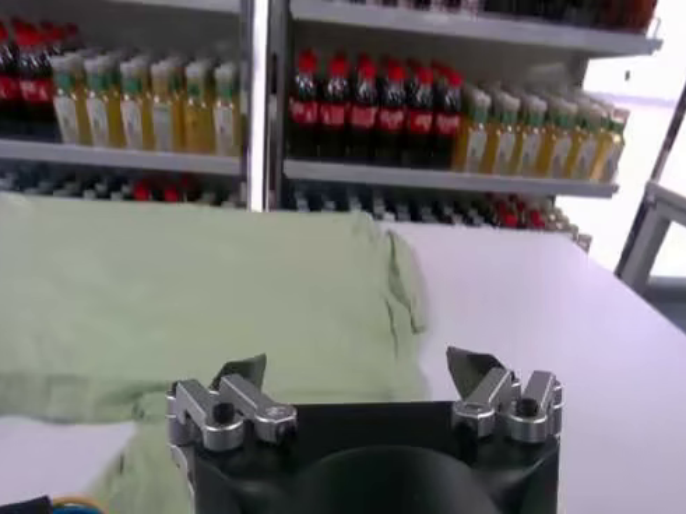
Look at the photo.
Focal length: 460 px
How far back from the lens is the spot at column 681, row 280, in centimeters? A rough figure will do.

217 cm

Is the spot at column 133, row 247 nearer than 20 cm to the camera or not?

No

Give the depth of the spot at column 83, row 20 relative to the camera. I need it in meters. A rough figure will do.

1.31 m

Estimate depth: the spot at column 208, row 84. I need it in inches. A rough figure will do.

44 in

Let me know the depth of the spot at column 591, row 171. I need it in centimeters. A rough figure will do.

122 cm

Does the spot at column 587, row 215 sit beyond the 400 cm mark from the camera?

No

